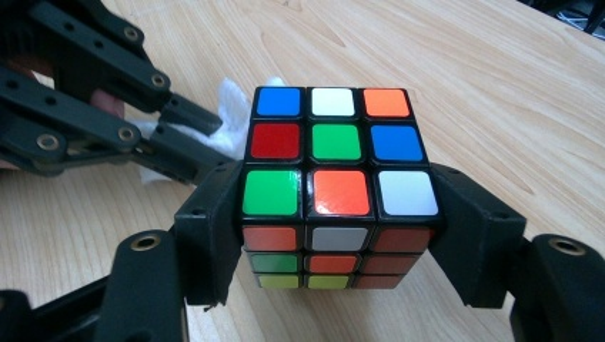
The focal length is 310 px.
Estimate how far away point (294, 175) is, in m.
0.079
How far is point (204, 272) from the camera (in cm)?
6.3
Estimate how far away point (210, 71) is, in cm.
24.7
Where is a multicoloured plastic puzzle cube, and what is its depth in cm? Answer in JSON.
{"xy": [338, 213], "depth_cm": 7.3}
